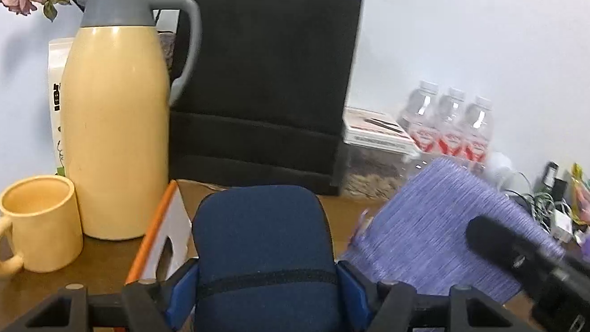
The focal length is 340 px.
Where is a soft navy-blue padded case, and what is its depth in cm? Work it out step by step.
Position in the image: (263, 266)
Endpoints: (197, 271), (336, 271)
Apparent span = 336 − 197 = 139 px
Actual span ≈ 5.8 cm
Depth = focal length × actual span ÷ apparent span = 340 × 5.8 ÷ 139 = 14.2 cm
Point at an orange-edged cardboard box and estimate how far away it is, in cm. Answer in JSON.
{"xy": [158, 238], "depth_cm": 29.5}
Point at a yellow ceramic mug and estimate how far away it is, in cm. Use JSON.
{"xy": [34, 224], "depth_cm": 27.2}
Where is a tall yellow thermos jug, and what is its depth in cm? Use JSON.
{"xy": [115, 121], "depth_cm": 32.0}
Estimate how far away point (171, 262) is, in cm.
31.9
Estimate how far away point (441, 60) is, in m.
0.520
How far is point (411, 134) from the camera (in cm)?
52.9
